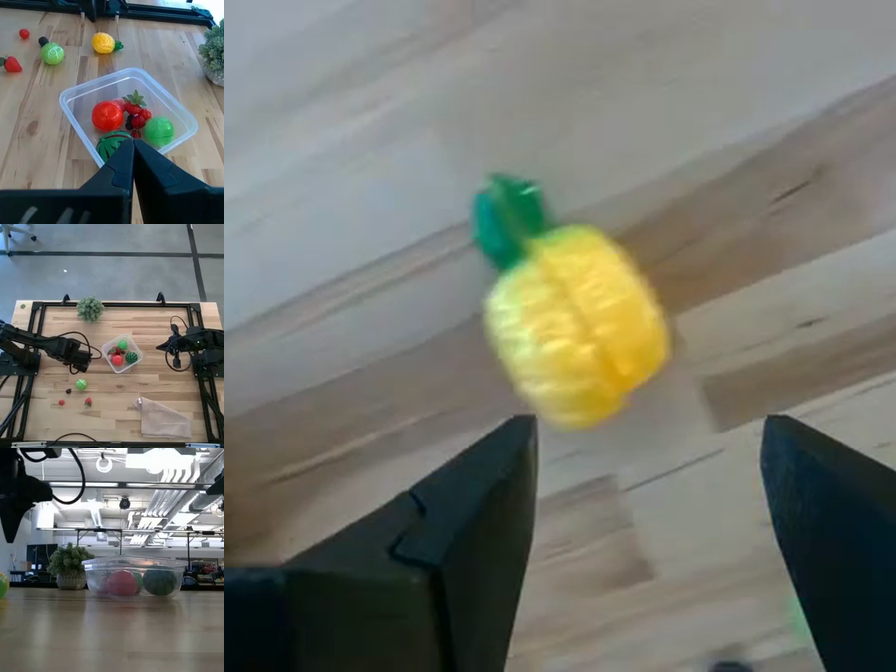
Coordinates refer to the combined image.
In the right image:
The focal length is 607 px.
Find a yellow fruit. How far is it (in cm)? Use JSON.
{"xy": [574, 321], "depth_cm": 16.4}
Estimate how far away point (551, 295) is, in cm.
16.6
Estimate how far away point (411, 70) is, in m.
0.196
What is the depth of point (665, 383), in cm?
20.7
